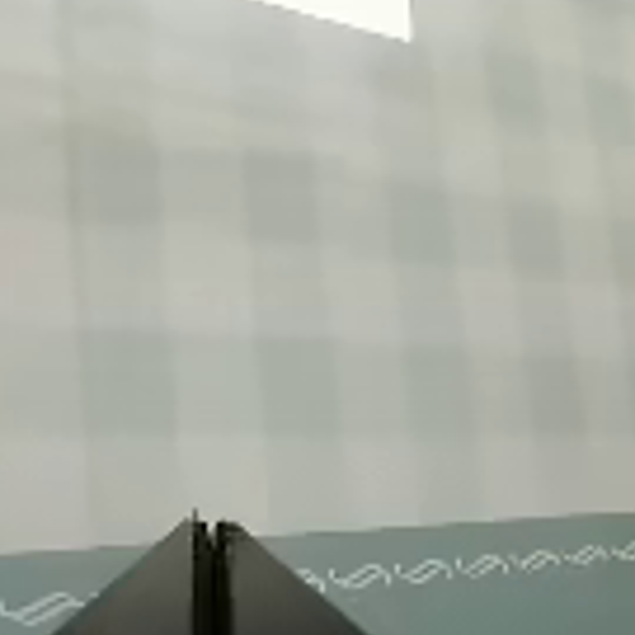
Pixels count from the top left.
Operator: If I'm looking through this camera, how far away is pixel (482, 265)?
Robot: I'd say 52.9 cm.
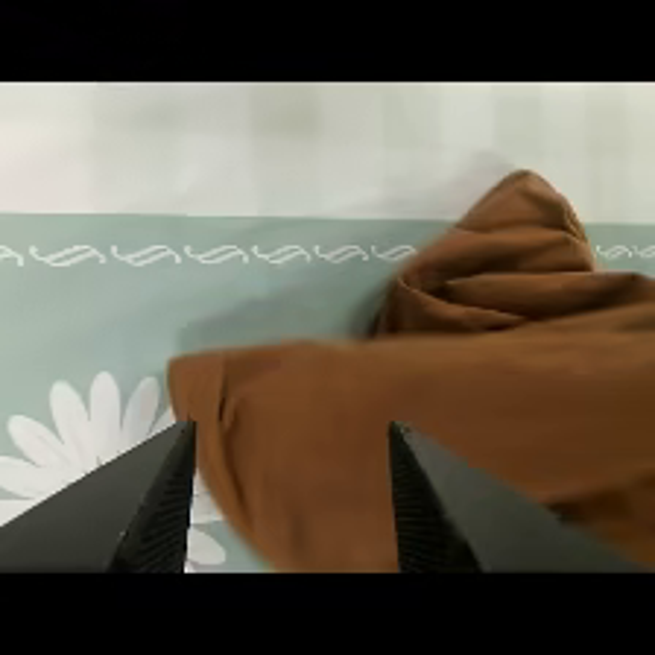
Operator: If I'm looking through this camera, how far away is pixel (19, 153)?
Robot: I'd say 29.6 cm.
